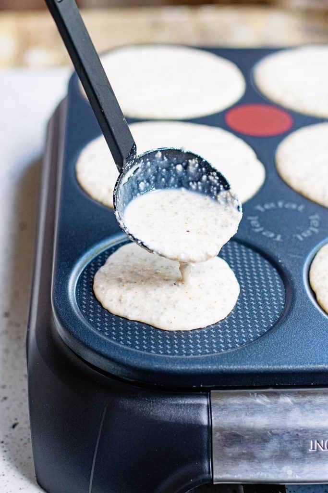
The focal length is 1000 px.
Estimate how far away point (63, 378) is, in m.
0.484
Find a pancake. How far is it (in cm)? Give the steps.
Position in the image: (173, 136)
Edges: (78, 160), (254, 154)
Size in pixels = √((254 - 78)² + (160 - 154)²) = 176 px
Actual size ≈ 11.3 cm
Distance = focal length · actual size / size in pixels = 1000 · 11.3 / 176 = 64.2 cm
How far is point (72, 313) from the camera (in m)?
0.493
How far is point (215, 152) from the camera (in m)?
0.637
